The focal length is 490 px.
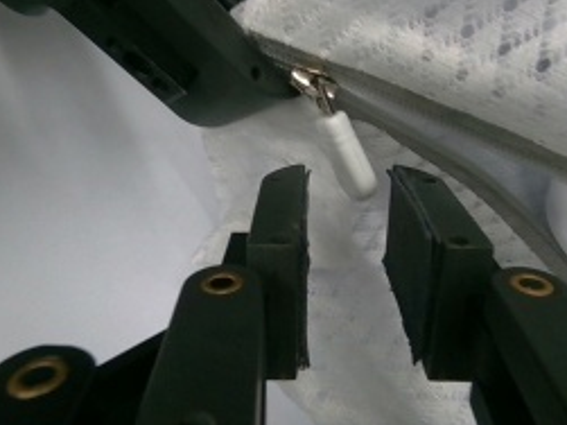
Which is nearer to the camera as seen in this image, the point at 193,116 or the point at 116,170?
the point at 193,116

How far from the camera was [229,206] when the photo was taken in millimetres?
138

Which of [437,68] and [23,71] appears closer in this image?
[437,68]

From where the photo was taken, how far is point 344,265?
120 mm

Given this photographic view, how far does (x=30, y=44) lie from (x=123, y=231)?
0.077 metres

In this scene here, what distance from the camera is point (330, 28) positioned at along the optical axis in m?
0.082

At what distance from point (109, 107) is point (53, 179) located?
0.027 m

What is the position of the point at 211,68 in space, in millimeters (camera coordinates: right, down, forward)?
(-13, -25, 86)

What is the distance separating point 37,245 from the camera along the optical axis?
0.142 metres

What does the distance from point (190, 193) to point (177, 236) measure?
13 millimetres

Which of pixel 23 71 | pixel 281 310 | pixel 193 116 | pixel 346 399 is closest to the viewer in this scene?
pixel 281 310

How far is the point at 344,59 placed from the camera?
8.4 cm

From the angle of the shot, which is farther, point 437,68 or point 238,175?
point 238,175

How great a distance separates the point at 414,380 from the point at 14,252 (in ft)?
0.374

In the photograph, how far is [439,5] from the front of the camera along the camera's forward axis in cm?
7.6

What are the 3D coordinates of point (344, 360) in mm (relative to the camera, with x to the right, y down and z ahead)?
(15, 37, 123)

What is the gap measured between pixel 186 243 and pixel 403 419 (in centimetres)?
7.1

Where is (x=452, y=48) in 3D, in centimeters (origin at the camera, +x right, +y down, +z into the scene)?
(2.8, -2.7, 7.7)

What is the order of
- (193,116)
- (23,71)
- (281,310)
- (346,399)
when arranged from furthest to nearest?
1. (23,71)
2. (346,399)
3. (193,116)
4. (281,310)

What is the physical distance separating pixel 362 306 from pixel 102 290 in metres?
0.070

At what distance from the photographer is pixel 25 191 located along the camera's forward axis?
0.148 meters

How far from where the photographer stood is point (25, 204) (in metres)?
0.147

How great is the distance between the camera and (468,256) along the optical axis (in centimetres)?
6.7
